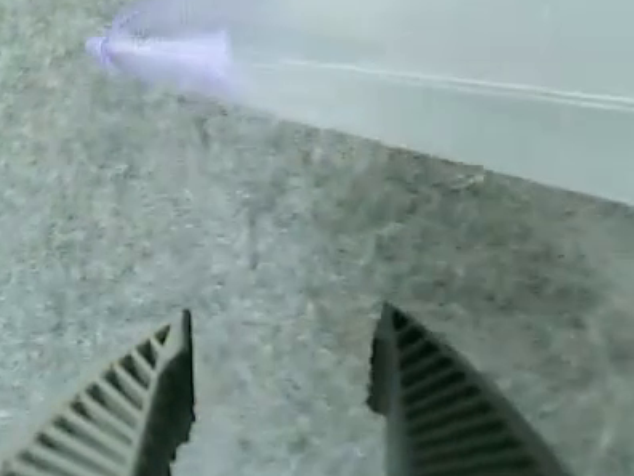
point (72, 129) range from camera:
0.245m
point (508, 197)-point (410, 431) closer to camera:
point (410, 431)
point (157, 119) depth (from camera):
0.247m
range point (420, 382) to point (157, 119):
0.165m
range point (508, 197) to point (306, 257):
0.070m
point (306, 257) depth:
0.245m
